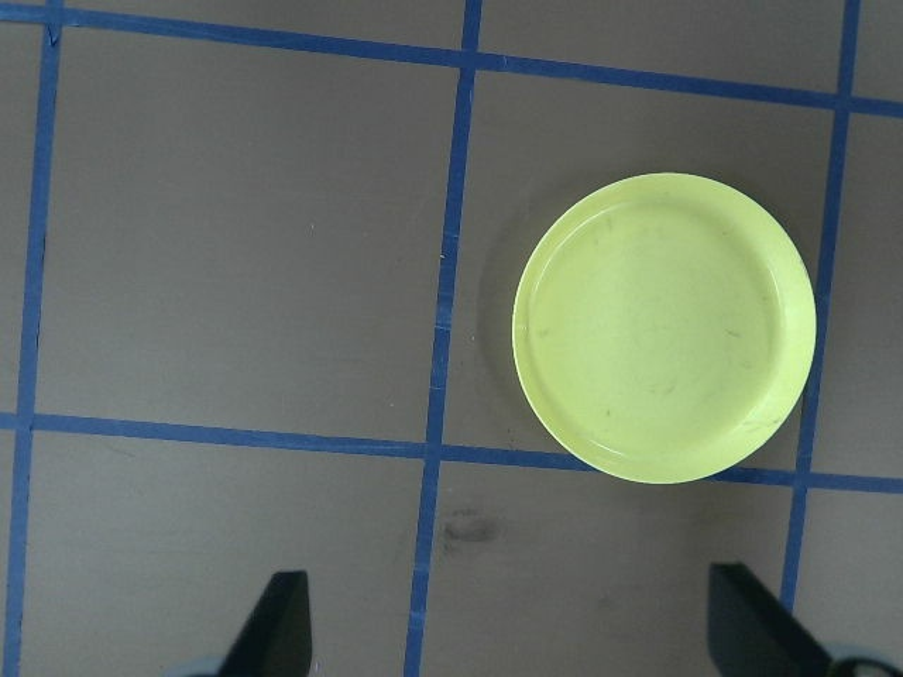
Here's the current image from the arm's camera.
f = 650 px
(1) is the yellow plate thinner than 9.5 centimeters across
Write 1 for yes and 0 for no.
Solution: 0
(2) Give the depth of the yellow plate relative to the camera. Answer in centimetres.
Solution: 40.0 centimeters
